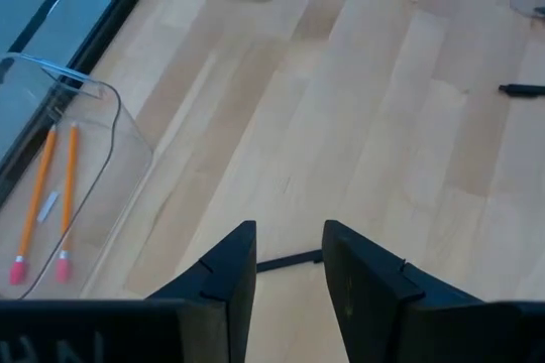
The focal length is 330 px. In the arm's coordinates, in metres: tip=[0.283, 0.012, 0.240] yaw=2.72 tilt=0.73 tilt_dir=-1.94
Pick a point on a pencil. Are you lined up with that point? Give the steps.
Pencil: pixel (17, 272)
Where the gripper would land, going straight down: (281, 291)
Gap right in the picture: about -0.296 m
Gap up in the picture: about 0.021 m
Picture right, in the arm's axes = (cos(yaw), sin(yaw)) = (cos(2.72), sin(2.72)) = (-0.912, 0.409)
Picture up, in the arm's axes = (-sin(yaw), cos(yaw)) = (-0.409, -0.912)
Move = gap right * picture right + gap up * picture up = -0.296 * (-0.912, 0.409) + 0.021 * (-0.409, -0.912) = (0.261, -0.140) m
Goal = tip + move = (0.283, 0.012) + (0.261, -0.140) = (0.544, -0.128) m
Length of the move = sqrt(0.261^2 + (-0.140)^2) = 0.296 m
Lined up (within 0.02 m)? 0.296 >= 0.02, so no
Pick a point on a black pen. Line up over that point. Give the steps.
Black pen: pixel (515, 90)
Where the gripper would land, going straight down: (281, 291)
Gap right in the picture: about 0.283 m
Gap up in the picture: about 0.224 m
Picture right, in the arm's axes = (cos(yaw), sin(yaw)) = (cos(2.72), sin(2.72)) = (-0.912, 0.409)
Picture up, in the arm's axes = (-sin(yaw), cos(yaw)) = (-0.409, -0.912)
Move = gap right * picture right + gap up * picture up = 0.283 * (-0.912, 0.409) + 0.224 * (-0.409, -0.912) = (-0.350, -0.089) m
Goal = tip + move = (0.283, 0.012) + (-0.350, -0.089) = (-0.067, -0.077) m
Length of the move = sqrt((-0.350)^2 + (-0.089)^2) = 0.361 m
Lined up before the move (within 0.02 m)? 0.361 >= 0.02, so no
